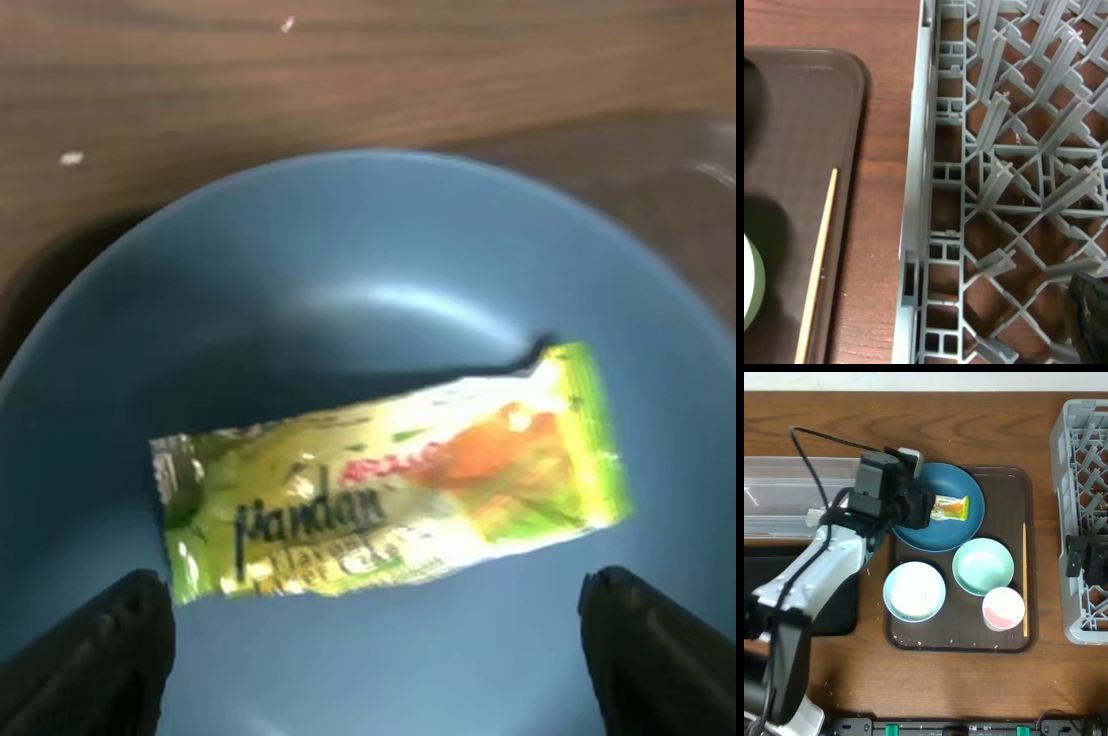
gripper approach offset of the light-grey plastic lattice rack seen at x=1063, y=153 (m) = 0.20
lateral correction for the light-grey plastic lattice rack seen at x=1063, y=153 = right
